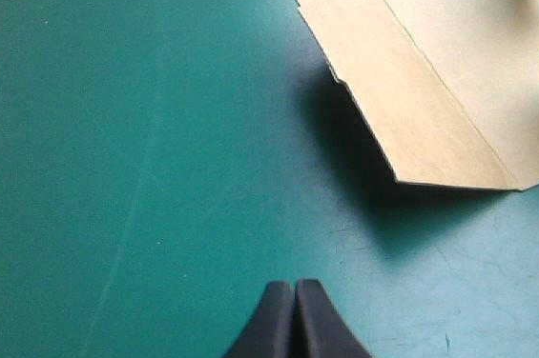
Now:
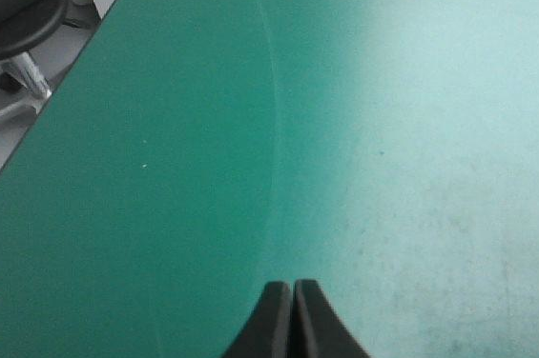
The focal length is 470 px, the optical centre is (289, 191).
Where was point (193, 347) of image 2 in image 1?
[147, 107]
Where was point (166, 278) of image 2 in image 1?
[111, 74]
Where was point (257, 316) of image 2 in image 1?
on the gripper
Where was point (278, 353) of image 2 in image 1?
on the gripper
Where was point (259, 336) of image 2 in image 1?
on the gripper
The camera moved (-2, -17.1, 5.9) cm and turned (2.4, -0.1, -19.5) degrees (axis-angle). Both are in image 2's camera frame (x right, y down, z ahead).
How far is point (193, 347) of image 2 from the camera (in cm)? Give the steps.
Same point in image 1: (147, 107)
Lens distortion: small
Without the rotation = (147, 107) rotated by (-2.4, 0.1, 19.5) degrees = (182, 85)
Parallax in y = 85 − 347 = -262 px
Pixels from centre = 85 − 191 = -106 px
Depth = (focal length × move down − pixels from centre × move ahead) ÷ parallax = (470 × (-17.1) − (-106) × 5.9) ÷ (-262) = (-8037 − (-625.4)) ÷ (-262) = -7411.6 ÷ (-262) = 28.3 cm
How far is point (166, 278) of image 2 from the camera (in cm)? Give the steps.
Same point in image 1: (111, 74)
Lens distortion: small
Without the rotation = (111, 74) rotated by (-2.4, 0.1, 19.5) degrees = (159, 43)
Parallax in y = 43 − 278 = -235 px
Pixels from centre = 43 − 191 = -148 px
Depth = (focal length × move down − pixels from centre × move ahead) ÷ parallax = (470 × (-17.1) − (-148) × 5.9) ÷ (-235) = (-8037 − (-873.2)) ÷ (-235) = -7163.8 ÷ (-235) = 30.5 cm
